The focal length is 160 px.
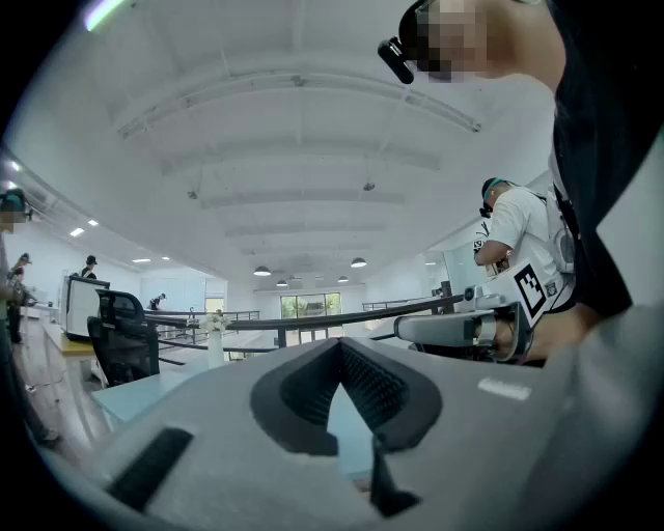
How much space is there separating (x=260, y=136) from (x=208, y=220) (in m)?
2.882

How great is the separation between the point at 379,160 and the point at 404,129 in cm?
73.8

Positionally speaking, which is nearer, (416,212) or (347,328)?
(416,212)

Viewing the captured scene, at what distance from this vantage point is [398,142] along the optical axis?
2.265 metres

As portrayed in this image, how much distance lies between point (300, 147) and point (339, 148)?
69.1 cm

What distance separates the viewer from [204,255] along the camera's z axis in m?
3.626

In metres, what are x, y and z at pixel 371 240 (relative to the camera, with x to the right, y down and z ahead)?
(1.301, -0.863, 5.542)

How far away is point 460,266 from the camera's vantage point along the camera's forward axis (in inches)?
161.63

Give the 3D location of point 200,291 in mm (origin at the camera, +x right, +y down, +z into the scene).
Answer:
(-4610, 959, 4343)

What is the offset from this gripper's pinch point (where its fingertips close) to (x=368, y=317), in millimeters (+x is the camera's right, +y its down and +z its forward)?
(268, 400, 1152)

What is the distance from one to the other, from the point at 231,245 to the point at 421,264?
6149 mm

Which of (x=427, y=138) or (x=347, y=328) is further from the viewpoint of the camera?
(x=347, y=328)

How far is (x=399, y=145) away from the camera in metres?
2.331

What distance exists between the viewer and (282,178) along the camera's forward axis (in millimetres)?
2979

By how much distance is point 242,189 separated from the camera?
302.5 centimetres

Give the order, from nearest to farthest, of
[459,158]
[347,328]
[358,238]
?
[459,158] < [358,238] < [347,328]

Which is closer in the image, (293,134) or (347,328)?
(293,134)

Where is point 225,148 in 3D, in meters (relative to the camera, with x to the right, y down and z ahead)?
(-1.894, -1.985, 2.003)

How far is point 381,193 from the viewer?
3594 millimetres

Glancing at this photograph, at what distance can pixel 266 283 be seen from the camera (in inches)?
262.94

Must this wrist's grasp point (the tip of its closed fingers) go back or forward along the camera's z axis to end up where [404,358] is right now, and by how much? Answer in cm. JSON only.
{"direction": "back", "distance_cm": 4.2}

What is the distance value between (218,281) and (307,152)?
5.070 meters

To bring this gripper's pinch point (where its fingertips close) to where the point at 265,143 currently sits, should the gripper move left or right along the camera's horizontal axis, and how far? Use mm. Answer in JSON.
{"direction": "left", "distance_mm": 1199}

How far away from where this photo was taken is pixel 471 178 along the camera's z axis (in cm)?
262.1

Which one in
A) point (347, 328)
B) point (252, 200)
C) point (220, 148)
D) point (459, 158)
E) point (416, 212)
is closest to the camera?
point (220, 148)

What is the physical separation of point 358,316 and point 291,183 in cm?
312.3

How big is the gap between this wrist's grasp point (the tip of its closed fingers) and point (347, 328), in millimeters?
7497
